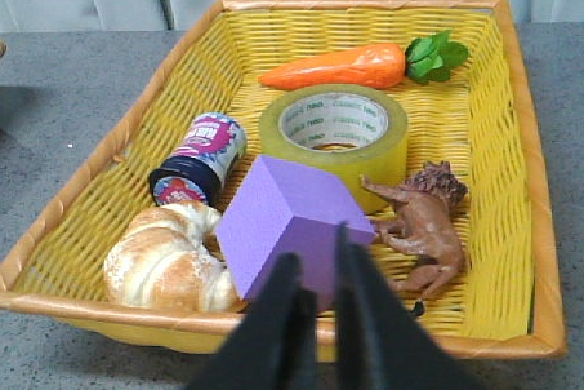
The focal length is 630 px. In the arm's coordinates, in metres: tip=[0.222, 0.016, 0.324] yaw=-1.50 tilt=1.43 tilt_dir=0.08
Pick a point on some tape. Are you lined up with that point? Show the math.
Tape: pixel (334, 132)
Going straight down, the gripper lands: below the image
Error right in the image ≈ 0.000 m
Error up in the image ≈ 0.364 m
Image right, in the arm's axes = (cos(yaw), sin(yaw)) = (cos(-1.50), sin(-1.50)) = (0.071, -0.997)
Image up, in the arm's axes = (-sin(yaw), cos(yaw)) = (0.997, 0.071)
Move = error right * image right + error up * image up = 0.000 * (0.071, -0.997) + 0.364 * (0.997, 0.071) = (0.363, 0.026) m
New position = tip + move = (0.222, 0.016) + (0.363, 0.026) = (0.585, 0.042) m
Length of the move = sqrt(0.363^2 + 0.026^2) = 0.364 m
Lined up (within 0.02 m)? 0.364 >= 0.02, so no
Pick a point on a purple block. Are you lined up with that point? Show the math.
Purple block: pixel (288, 224)
Going straight down, the gripper lands: below the image
Error right in the image ≈ -0.027 m
Error up in the image ≈ 0.175 m
Image right, in the arm's axes = (cos(yaw), sin(yaw)) = (cos(-1.50), sin(-1.50)) = (0.071, -0.997)
Image up, in the arm's axes = (-sin(yaw), cos(yaw)) = (0.997, 0.071)
Move = error right * image right + error up * image up = -0.027 * (0.071, -0.997) + 0.175 * (0.997, 0.071) = (0.173, 0.039) m
New position = tip + move = (0.222, 0.016) + (0.173, 0.039) = (0.395, 0.055) m
Length of the move = sqrt(0.173^2 + 0.039^2) = 0.177 m
Lined up (within 0.02 m)? 0.177 >= 0.02, so no
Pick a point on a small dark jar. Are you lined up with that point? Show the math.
Small dark jar: pixel (197, 156)
Going straight down, the gripper lands: below the image
Error right in the image ≈ -0.097 m
Error up in the image ≈ 0.293 m
Image right, in the arm's axes = (cos(yaw), sin(yaw)) = (cos(-1.50), sin(-1.50)) = (0.071, -0.997)
Image up, in the arm's axes = (-sin(yaw), cos(yaw)) = (0.997, 0.071)
Move = error right * image right + error up * image up = -0.097 * (0.071, -0.997) + 0.293 * (0.997, 0.071) = (0.285, 0.118) m
New position = tip + move = (0.222, 0.016) + (0.285, 0.118) = (0.507, 0.134) m
Length of the move = sqrt(0.285^2 + 0.118^2) = 0.308 m
Lined up (within 0.02 m)? 0.308 >= 0.02, so no
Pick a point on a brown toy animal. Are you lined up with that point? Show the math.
Brown toy animal: pixel (426, 224)
Going straight down, the gripper lands: below the image
Error right in the image ≈ 0.052 m
Error up in the image ≈ 0.228 m
Image right, in the arm's axes = (cos(yaw), sin(yaw)) = (cos(-1.50), sin(-1.50)) = (0.071, -0.997)
Image up, in the arm's axes = (-sin(yaw), cos(yaw)) = (0.997, 0.071)
Move = error right * image right + error up * image up = 0.052 * (0.071, -0.997) + 0.228 * (0.997, 0.071) = (0.231, -0.036) m
New position = tip + move = (0.222, 0.016) + (0.231, -0.036) = (0.453, -0.020) m
Length of the move = sqrt(0.231^2 + (-0.036)^2) = 0.234 m
Lined up (within 0.02 m)? 0.234 >= 0.02, so no
